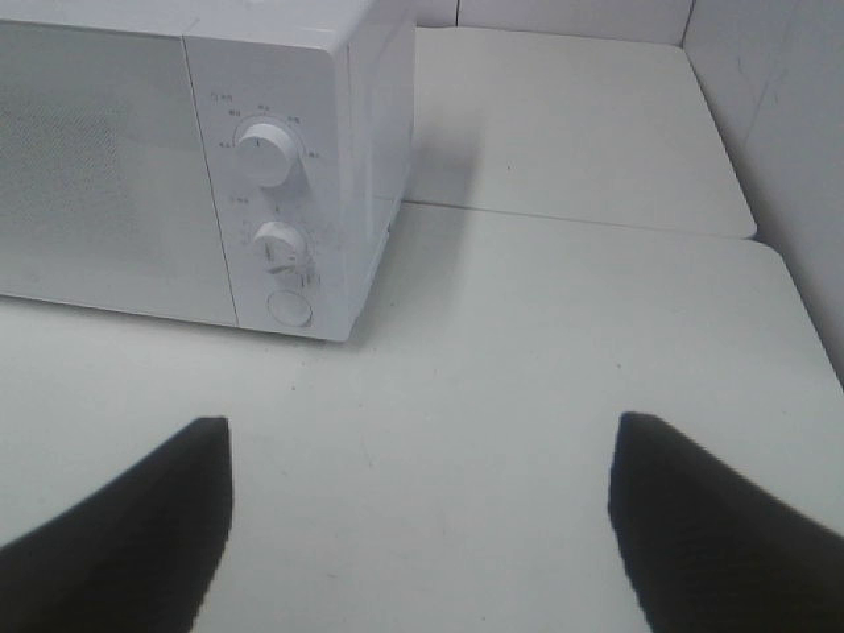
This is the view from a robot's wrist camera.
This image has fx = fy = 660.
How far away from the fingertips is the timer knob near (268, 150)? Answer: The gap from the gripper tips to the timer knob near (268, 150) is around 33.3 centimeters.
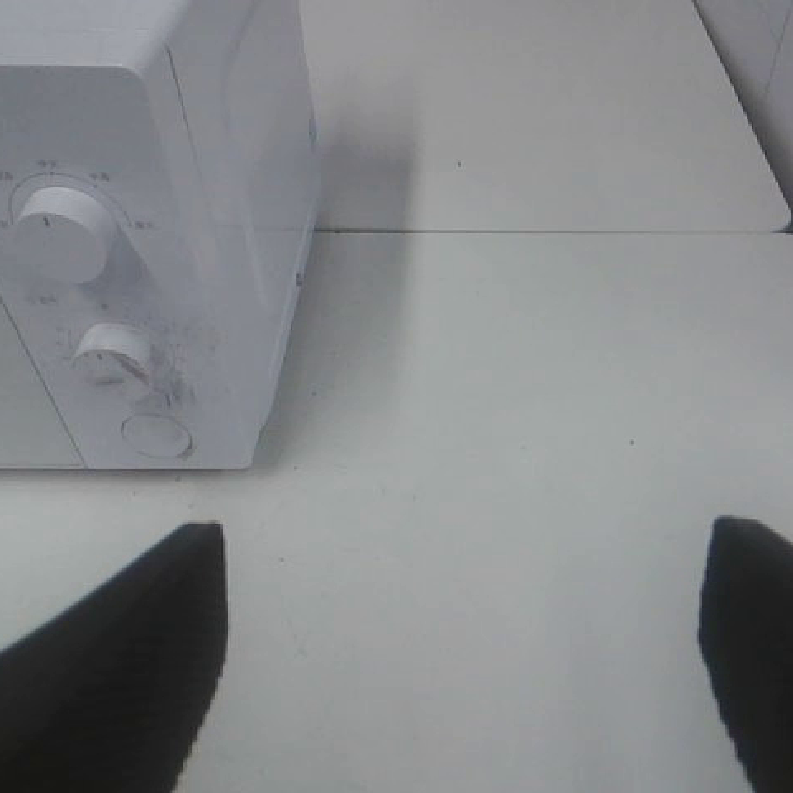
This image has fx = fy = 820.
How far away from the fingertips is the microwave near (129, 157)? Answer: The gap from the gripper tips to the microwave near (129, 157) is around 26.8 centimeters.
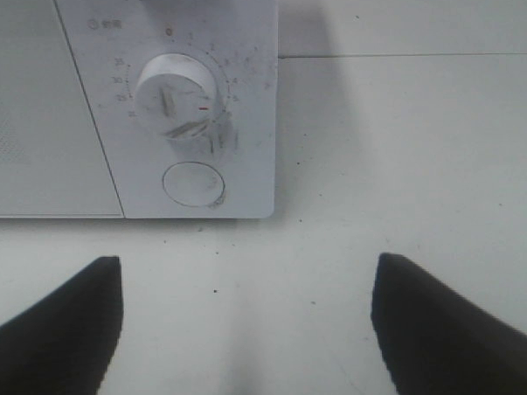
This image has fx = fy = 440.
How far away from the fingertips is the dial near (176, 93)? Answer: The gap from the gripper tips to the dial near (176, 93) is around 10.5 centimeters.
